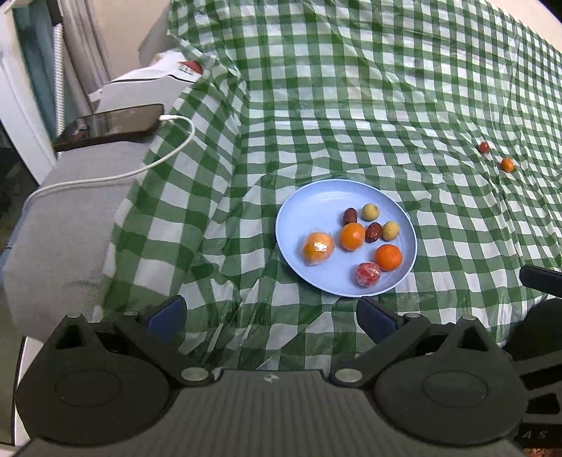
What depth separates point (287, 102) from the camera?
585 mm

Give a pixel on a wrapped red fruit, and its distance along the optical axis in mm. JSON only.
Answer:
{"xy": [368, 274], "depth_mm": 298}

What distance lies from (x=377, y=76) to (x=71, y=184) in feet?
2.192

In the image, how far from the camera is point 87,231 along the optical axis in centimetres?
19.5

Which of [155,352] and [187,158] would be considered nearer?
[155,352]

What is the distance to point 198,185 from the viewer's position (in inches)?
12.95

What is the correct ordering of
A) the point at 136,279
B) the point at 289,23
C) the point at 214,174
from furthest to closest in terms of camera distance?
the point at 289,23, the point at 214,174, the point at 136,279

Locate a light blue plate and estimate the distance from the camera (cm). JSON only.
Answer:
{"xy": [299, 214], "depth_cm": 37.8}

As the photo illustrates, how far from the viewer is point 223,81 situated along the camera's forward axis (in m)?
0.470

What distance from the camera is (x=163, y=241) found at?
0.240 m

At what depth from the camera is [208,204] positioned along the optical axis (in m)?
0.316

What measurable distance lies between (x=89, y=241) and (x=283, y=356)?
0.226 m

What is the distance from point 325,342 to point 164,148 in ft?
1.014

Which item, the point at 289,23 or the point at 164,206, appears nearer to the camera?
the point at 164,206

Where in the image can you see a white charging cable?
(106,179)

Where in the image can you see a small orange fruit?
(507, 164)

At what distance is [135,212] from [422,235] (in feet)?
1.283

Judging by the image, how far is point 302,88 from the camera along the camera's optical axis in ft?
1.859

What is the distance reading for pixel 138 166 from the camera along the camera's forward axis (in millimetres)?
259

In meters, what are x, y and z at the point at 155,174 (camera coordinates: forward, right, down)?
(0.280, -0.139, -0.070)

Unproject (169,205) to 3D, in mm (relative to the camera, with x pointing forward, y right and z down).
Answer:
(279, -118, -33)

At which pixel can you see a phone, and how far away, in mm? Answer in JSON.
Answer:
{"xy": [112, 123], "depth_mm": 277}

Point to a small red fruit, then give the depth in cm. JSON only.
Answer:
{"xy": [484, 147], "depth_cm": 48.0}
